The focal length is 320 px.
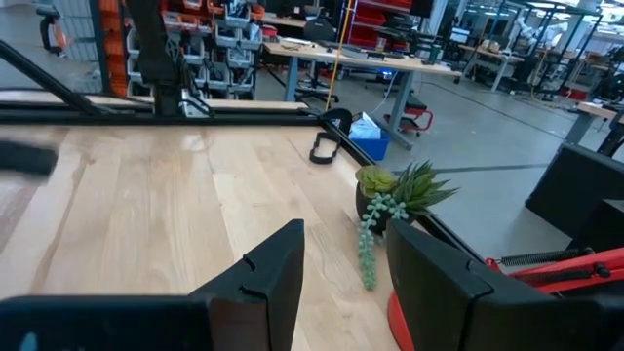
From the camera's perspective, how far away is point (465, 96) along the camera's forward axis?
201.95 inches

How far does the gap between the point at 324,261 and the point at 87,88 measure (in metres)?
2.765

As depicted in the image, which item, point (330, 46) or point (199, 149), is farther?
point (330, 46)

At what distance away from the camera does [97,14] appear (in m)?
2.002

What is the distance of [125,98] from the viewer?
0.734 metres

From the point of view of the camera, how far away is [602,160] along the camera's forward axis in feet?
6.394

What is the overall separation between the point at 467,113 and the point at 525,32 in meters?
2.067

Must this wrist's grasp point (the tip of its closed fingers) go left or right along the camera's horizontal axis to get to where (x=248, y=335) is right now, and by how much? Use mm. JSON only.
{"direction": "left", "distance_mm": 21}

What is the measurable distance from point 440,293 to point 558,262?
282 millimetres

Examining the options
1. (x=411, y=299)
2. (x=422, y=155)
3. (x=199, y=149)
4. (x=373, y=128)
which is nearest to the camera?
(x=411, y=299)

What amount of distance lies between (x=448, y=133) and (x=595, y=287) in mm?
3530

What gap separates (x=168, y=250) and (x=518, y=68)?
6446 mm

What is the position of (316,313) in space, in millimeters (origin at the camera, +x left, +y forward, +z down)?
(-3, 332, 143)

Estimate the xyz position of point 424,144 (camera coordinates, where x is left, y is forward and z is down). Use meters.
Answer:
(-1.098, 3.121, -0.323)

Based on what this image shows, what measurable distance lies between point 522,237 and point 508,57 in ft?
14.220

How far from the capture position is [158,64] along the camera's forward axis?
599mm

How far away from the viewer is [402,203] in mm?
422

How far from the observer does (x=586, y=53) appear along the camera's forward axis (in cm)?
493.7

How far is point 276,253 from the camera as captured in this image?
7.7cm

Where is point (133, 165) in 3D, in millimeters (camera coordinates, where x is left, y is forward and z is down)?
(295, 513, -20)

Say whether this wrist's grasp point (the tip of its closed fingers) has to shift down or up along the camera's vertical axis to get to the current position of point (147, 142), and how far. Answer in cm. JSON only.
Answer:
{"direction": "up", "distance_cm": 8.3}

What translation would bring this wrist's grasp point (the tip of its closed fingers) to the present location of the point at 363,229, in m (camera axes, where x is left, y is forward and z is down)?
(-0.057, 0.320, 0.052)

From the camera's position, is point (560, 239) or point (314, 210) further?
point (560, 239)

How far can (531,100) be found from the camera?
5.323 meters

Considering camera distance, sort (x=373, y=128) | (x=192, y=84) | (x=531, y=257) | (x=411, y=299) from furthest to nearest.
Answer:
(x=373, y=128)
(x=192, y=84)
(x=531, y=257)
(x=411, y=299)

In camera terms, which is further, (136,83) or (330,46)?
(330,46)

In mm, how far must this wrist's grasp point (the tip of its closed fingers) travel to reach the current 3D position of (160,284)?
296
